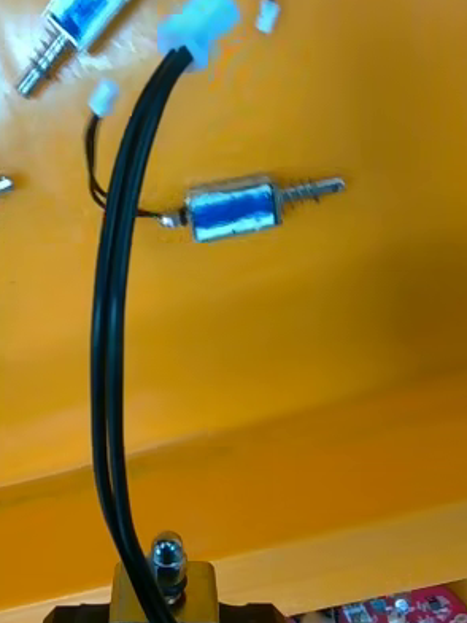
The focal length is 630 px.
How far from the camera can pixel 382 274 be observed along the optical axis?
23.4cm

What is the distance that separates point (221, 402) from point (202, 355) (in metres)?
0.022

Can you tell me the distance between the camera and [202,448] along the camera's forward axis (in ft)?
0.822

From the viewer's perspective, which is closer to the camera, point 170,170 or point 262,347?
point 170,170

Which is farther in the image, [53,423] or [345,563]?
[53,423]

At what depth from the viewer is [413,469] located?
0.212m

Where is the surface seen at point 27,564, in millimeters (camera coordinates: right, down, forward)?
(-74, 91, 215)

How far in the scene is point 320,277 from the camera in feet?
0.764

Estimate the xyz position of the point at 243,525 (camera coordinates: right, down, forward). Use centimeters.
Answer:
(0.3, 7.1, 20.8)

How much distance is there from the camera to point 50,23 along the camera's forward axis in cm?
19.3

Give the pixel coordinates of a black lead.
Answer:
(111,315)

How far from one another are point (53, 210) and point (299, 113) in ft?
0.295

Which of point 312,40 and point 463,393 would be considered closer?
point 312,40

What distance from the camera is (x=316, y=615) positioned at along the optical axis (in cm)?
27.1

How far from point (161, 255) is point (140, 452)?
84 millimetres

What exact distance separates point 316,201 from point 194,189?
0.042 meters

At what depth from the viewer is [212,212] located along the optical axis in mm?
207

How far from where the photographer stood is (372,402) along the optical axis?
25.0 cm
